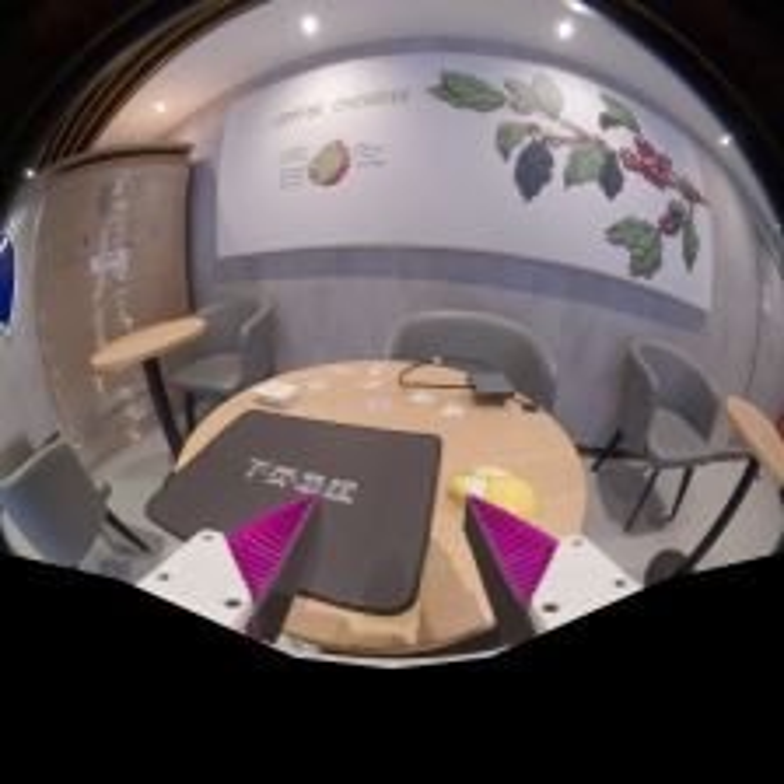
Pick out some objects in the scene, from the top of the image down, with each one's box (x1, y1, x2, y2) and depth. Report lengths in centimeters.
- gray chair: [168, 298, 273, 430], 173.5 cm
- gray chair: [385, 312, 556, 413], 117.6 cm
- round wooden table: [91, 318, 206, 458], 79.0 cm
- round wooden table: [175, 360, 588, 654], 19.1 cm
- white card stack: [252, 382, 298, 410], 47.0 cm
- black mat: [147, 410, 441, 612], 31.0 cm
- yellow plush toy: [448, 466, 539, 522], 26.7 cm

